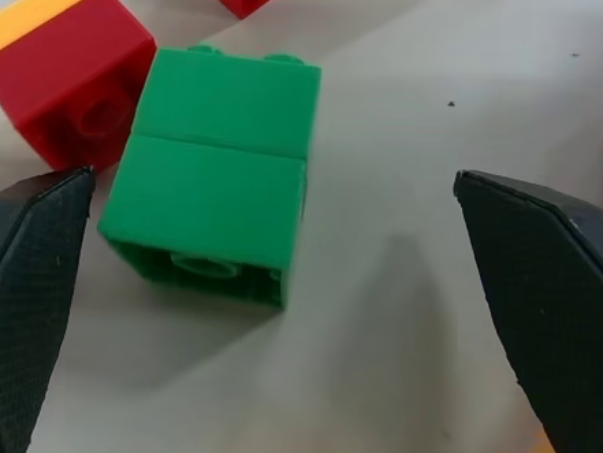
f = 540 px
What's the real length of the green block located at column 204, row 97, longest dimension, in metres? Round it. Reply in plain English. I'd say 0.03 meters.
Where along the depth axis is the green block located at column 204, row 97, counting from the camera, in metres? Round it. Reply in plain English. Estimated at 0.10 meters.
